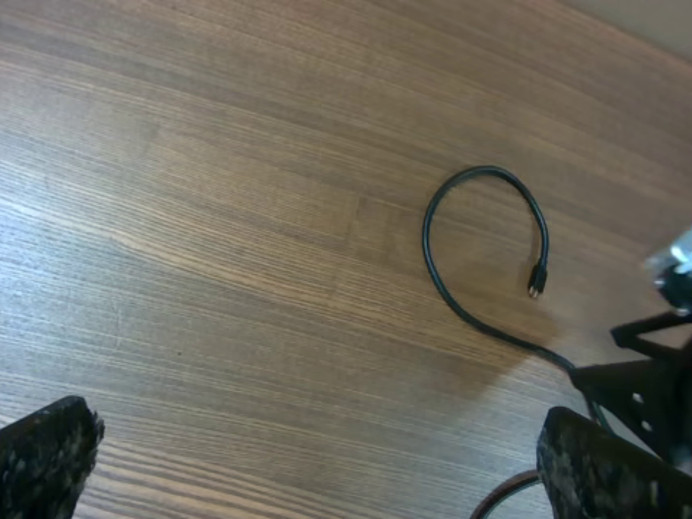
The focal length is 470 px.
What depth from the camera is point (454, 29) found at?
444mm

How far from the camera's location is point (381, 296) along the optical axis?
367mm

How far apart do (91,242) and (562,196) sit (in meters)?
0.398

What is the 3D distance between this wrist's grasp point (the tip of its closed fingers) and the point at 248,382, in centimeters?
24.5

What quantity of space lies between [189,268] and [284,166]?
0.109m

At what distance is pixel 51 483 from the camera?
0.258 ft

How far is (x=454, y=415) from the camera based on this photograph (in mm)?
364

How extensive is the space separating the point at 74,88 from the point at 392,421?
13.45 inches

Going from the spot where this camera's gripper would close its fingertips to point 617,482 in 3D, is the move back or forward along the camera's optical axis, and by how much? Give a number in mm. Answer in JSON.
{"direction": "back", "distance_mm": 21}

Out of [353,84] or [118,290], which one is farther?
[353,84]

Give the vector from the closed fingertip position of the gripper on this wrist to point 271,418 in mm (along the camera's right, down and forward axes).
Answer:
(-46, 78, 230)

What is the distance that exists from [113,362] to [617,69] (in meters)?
0.544

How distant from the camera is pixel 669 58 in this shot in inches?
20.41

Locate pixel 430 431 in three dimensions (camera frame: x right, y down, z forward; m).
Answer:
(0.063, 0.130, 0.356)

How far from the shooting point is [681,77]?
51.7 cm

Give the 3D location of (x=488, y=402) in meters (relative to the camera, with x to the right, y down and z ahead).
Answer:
(0.112, 0.113, 0.374)

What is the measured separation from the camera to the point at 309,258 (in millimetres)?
357

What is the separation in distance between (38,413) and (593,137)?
1.661ft

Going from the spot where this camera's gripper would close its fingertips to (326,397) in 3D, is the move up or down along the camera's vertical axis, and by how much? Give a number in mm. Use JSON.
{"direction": "down", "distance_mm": 66}

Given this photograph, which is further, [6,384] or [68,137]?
[68,137]

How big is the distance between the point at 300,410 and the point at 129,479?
0.119m

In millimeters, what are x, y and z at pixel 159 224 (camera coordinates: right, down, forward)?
(-135, -25, 331)

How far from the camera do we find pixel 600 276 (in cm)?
43.1

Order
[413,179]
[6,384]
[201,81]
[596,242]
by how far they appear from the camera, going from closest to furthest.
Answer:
1. [6,384]
2. [201,81]
3. [413,179]
4. [596,242]

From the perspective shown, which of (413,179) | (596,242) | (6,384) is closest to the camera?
(6,384)

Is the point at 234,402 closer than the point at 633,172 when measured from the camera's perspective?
Yes

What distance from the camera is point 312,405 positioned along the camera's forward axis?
335 millimetres
